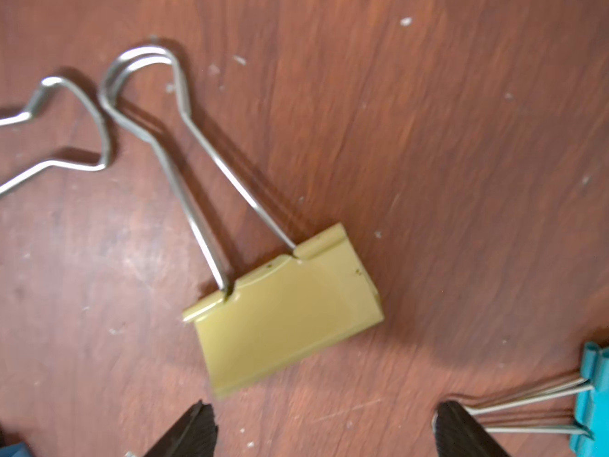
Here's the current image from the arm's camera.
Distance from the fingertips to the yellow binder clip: 4cm.
